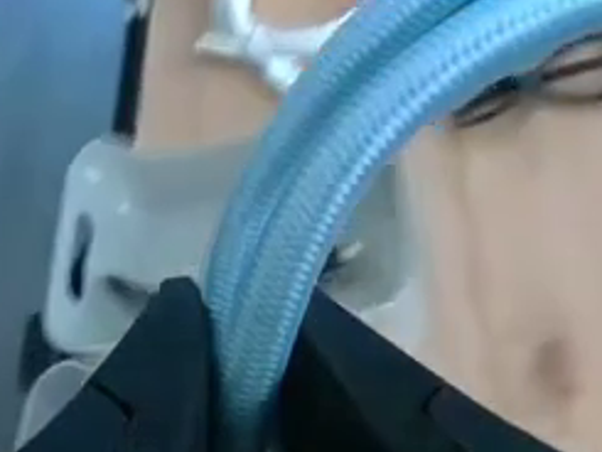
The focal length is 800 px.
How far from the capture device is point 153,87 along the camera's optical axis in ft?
1.987

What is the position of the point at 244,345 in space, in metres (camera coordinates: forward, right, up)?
(0.090, -0.007, -0.013)

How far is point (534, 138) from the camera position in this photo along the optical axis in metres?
0.487

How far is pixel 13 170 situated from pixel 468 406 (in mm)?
1911

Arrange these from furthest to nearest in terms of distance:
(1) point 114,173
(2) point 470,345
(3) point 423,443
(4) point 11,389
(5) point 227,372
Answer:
1. (4) point 11,389
2. (1) point 114,173
3. (2) point 470,345
4. (5) point 227,372
5. (3) point 423,443

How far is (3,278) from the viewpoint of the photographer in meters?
1.678

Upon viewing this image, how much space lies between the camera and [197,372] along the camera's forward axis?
7.8 cm

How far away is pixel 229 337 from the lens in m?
0.090

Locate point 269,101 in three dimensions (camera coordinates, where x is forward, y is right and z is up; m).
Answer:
(0.562, -0.024, 0.088)

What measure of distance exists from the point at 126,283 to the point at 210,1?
269 millimetres

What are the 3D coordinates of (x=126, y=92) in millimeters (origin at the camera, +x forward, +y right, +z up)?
(616, -139, 106)

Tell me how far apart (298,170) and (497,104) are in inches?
17.12

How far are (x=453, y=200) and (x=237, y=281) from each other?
40.3 centimetres

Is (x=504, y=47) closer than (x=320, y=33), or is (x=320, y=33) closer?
(x=504, y=47)

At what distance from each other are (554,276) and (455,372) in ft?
0.237

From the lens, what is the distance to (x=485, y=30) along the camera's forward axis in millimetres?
85

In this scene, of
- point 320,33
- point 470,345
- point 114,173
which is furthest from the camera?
point 320,33

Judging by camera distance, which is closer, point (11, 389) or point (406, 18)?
point (406, 18)

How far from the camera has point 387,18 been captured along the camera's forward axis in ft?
0.285

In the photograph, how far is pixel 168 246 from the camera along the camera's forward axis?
20.22 inches

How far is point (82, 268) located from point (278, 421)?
38.5 cm

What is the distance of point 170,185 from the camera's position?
20.15 inches

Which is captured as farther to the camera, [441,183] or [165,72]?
[165,72]
